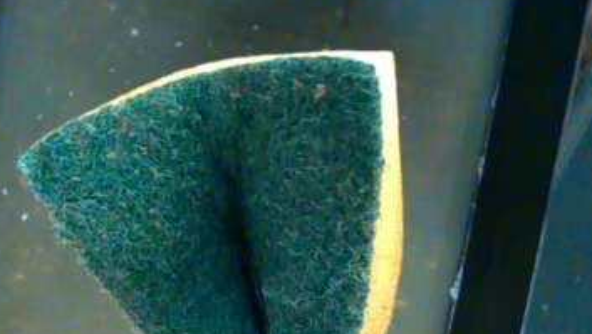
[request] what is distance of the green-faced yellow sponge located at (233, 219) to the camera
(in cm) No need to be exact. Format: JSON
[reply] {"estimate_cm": 8}
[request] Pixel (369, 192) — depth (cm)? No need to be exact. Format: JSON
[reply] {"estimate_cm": 7}
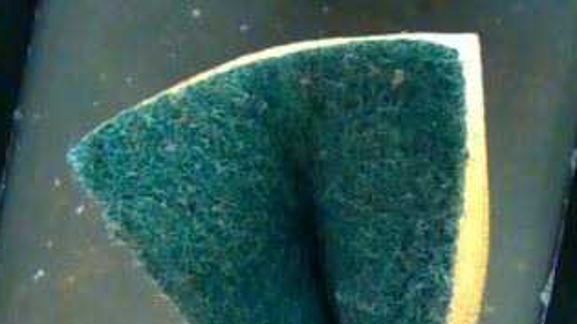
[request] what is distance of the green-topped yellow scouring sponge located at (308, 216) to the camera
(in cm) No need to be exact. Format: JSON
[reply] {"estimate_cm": 8}
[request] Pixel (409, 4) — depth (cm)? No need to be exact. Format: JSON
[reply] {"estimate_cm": 19}
